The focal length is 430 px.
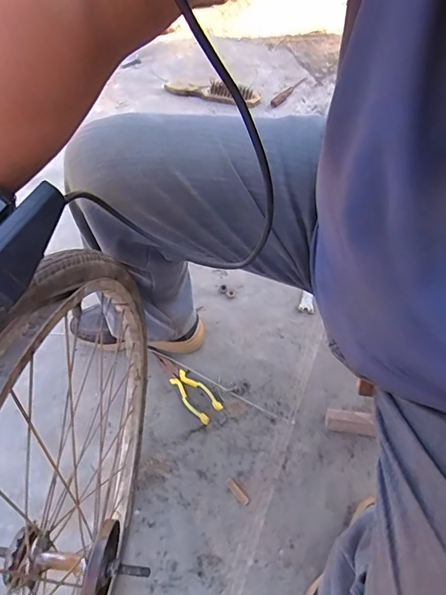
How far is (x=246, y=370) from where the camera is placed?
842 millimetres

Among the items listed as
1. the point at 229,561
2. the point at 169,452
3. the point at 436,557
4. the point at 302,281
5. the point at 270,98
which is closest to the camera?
the point at 436,557

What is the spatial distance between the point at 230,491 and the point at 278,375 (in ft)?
0.743

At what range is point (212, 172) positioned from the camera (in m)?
0.438

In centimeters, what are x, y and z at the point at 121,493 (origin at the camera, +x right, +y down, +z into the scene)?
(-17.1, 32.8, 72.2)

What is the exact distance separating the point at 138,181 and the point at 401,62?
30.4 centimetres

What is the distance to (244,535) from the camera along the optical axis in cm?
72.2

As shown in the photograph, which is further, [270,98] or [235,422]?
[270,98]

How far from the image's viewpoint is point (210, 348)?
87.3cm

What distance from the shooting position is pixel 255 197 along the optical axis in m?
0.446

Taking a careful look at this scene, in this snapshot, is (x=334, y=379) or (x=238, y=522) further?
(x=334, y=379)

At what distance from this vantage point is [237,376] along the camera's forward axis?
840mm

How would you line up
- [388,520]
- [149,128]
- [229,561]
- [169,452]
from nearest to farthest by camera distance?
[388,520] → [149,128] → [229,561] → [169,452]

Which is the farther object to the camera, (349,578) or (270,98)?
(270,98)

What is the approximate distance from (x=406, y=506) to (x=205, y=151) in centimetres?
37.4

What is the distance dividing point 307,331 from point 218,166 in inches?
19.69

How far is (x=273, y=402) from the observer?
2.667 ft

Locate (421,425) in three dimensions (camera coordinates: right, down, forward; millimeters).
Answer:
(177, 114, 385)

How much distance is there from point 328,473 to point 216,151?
0.595 meters

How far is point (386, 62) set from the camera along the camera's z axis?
0.604 feet

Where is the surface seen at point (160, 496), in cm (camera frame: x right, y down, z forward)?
(-11.0, 34.7, 75.1)

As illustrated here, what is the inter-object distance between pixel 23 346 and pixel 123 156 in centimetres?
22.3

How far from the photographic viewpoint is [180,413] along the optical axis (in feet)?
2.683
